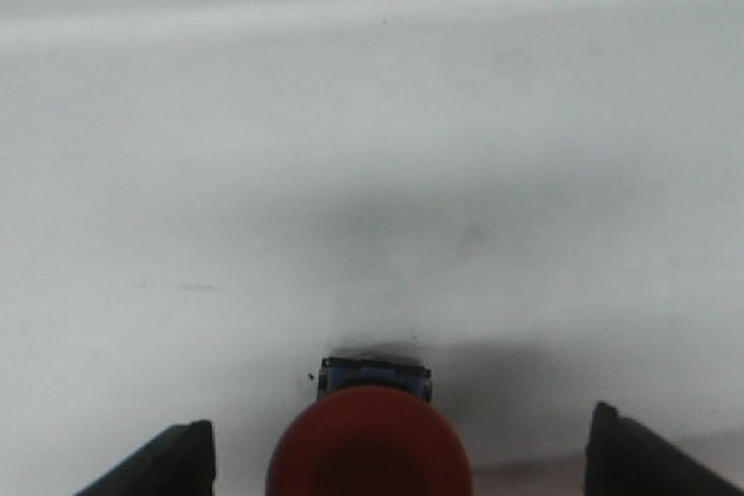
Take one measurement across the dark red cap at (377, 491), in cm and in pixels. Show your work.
Physical span ≈ 3.9 cm
Edges: (267, 491), (470, 491)
Span in pixels = 470 - 267 = 203 px
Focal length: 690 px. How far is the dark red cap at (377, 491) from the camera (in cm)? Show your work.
Distance = focal length × physical span / span in pixels = 690 × 3.9 / 203 = 13.3 cm
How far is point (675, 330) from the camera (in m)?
0.208
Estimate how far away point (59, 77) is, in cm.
19.7
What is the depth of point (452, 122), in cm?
20.4
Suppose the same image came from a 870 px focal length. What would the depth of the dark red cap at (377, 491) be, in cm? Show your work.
Distance = focal length × physical span / span in pixels = 870 × 3.9 / 203 = 16.7 cm
